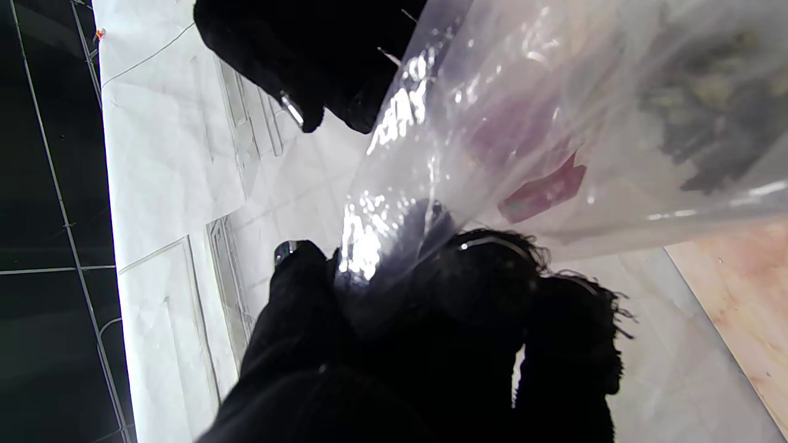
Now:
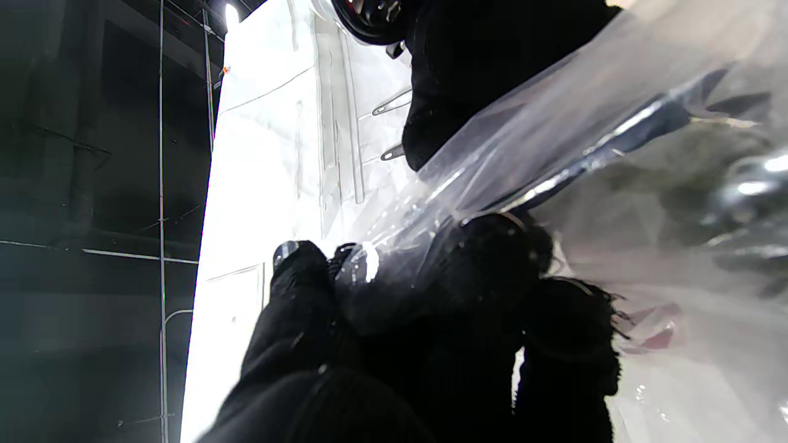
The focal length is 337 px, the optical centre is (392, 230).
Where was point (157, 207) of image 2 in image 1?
[59, 212]
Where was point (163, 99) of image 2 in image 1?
[36, 87]
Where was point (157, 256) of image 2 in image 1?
[73, 266]
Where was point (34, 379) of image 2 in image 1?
out of view
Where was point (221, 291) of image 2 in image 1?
[148, 274]
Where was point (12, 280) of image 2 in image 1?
out of view
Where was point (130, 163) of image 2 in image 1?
[12, 167]
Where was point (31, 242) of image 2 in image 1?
out of view
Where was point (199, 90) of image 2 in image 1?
[79, 73]
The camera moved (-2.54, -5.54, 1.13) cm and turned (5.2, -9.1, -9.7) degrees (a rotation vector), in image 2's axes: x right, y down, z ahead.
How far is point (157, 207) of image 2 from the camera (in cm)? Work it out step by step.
Same point in image 1: (59, 212)
Lens distortion: small
With the camera's turn undone = (59, 212) rotated by (-5.2, 9.1, 9.7) degrees = (157, 198)
Parallax in y = 198 - 207 = -9 px, too small to triangulate
Estimated depth ≈ 190.6 cm
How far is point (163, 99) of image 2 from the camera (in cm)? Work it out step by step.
Same point in image 1: (36, 87)
Lens distortion: too large to triangulate
Estimated depth ≈ 209.0 cm
